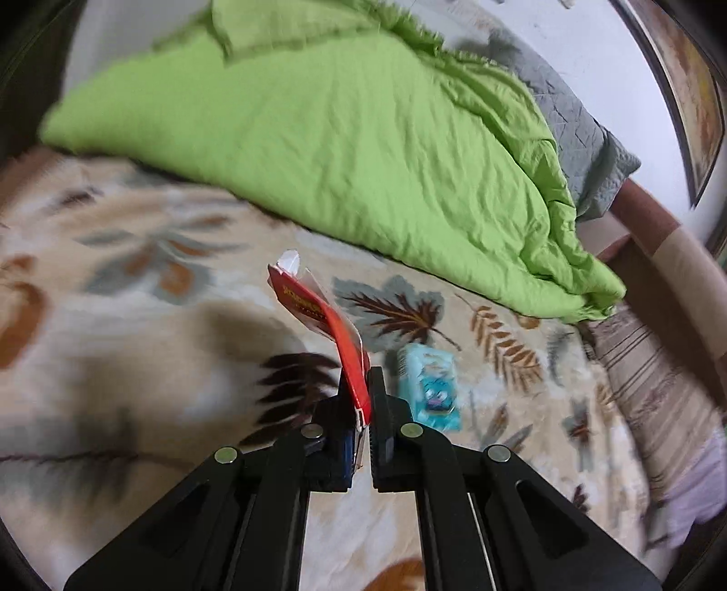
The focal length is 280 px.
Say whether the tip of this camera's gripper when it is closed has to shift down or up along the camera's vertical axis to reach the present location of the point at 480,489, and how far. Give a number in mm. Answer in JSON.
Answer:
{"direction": "down", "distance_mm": 18}

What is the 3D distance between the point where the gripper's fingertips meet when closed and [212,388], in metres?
0.098

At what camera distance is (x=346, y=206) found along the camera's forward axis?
0.321m

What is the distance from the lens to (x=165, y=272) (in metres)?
0.191

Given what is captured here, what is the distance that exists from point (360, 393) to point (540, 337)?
50.1 centimetres

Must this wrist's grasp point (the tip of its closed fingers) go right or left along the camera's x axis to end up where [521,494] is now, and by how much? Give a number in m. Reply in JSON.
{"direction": "right", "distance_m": 0.042}

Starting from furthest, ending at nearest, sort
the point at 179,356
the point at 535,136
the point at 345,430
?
the point at 535,136
the point at 179,356
the point at 345,430

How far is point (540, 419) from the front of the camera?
0.280m

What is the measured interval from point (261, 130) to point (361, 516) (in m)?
0.384

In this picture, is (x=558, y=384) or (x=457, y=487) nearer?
(x=457, y=487)

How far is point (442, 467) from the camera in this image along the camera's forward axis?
0.063 meters

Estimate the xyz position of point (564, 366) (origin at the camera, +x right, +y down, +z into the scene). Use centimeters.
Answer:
(39.0, 12.2, 42.5)

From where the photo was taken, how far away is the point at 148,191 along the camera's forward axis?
0.225 m

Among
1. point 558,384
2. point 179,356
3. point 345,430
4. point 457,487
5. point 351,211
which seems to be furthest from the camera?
point 558,384

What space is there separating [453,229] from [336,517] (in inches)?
16.42

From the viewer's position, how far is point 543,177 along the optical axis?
51.3cm

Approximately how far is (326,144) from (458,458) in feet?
1.118

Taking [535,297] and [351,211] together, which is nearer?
[351,211]

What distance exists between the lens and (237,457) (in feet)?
0.217

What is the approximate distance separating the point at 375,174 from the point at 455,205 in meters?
0.157

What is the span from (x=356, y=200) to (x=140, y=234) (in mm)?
244

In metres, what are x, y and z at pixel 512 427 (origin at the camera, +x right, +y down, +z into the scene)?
(0.169, 0.140, 0.260)

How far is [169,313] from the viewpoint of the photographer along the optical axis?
0.162 meters

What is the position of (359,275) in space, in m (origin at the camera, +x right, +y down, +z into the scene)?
(-0.003, -0.032, 0.322)

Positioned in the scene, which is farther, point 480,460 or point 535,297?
point 535,297

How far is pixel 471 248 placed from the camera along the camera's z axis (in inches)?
16.58

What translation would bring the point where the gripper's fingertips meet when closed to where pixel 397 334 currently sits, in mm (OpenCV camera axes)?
(37, -3, 152)
